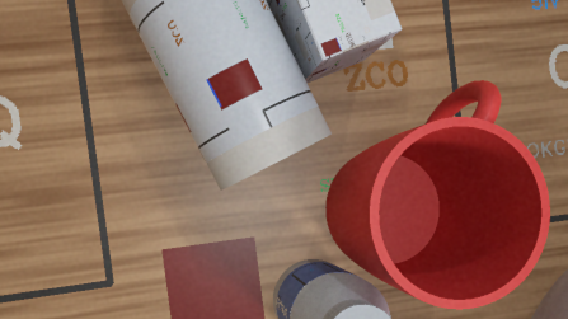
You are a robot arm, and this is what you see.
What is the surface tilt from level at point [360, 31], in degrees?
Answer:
0 degrees
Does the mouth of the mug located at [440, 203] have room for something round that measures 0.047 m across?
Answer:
Yes
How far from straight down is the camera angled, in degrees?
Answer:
9 degrees
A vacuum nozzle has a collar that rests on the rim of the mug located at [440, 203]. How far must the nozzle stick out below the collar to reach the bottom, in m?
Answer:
0.095 m
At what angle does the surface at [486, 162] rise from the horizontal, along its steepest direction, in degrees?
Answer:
89 degrees
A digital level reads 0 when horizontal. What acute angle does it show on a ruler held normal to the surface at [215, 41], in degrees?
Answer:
82 degrees
